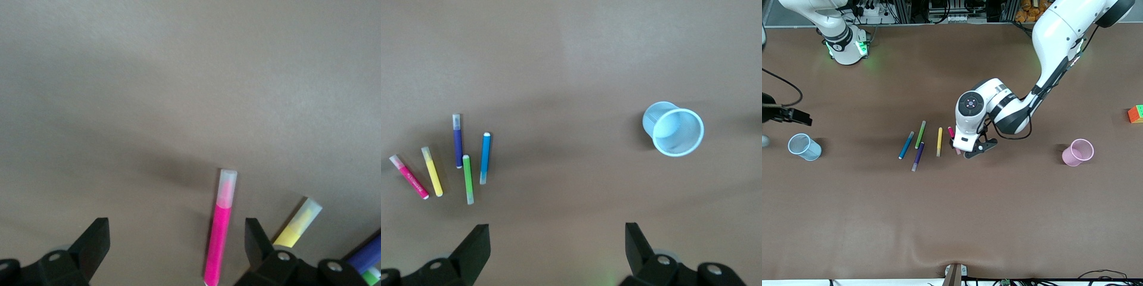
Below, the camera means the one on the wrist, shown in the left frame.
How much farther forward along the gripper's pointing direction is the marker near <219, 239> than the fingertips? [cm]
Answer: Something like 6.7 cm.
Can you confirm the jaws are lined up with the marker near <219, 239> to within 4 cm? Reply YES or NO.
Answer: NO.
